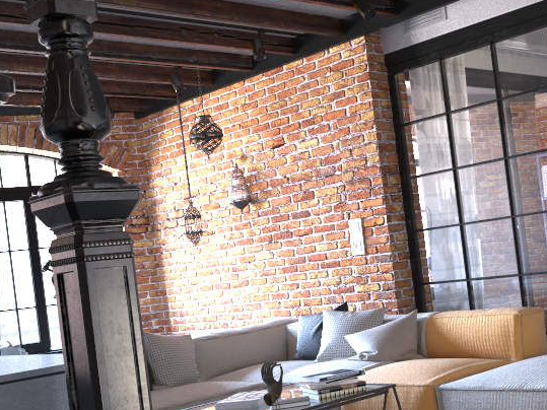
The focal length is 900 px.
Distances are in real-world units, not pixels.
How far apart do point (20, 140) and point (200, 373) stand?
3.13 meters

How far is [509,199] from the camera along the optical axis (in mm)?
5615

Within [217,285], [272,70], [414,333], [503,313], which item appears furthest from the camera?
[217,285]

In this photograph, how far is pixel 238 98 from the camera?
7.36 meters

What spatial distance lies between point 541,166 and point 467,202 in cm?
62

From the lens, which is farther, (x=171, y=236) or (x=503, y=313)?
(x=171, y=236)

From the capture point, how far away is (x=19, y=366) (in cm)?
257

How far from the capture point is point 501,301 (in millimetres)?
5701

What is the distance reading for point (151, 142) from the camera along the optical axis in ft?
27.4

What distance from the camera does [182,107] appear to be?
26.1 ft

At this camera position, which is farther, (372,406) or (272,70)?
(272,70)

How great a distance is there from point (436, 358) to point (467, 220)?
1184 mm

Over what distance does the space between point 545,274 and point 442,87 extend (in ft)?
4.74

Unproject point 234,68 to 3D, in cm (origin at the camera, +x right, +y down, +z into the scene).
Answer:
(-29, -104, 703)

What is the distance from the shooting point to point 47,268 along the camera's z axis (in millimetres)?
7151

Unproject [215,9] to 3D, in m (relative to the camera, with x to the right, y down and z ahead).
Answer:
(-0.35, -1.19, 5.65)

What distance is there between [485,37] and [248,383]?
2.65 m

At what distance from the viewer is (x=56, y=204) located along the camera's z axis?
7.13ft

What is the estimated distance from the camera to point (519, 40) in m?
5.54

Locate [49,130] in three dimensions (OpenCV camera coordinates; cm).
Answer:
(-53, -17, 222)

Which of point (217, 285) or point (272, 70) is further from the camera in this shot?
point (217, 285)

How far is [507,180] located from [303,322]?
67.3 inches

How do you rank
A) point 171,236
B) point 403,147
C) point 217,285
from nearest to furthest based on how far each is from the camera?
1. point 403,147
2. point 217,285
3. point 171,236
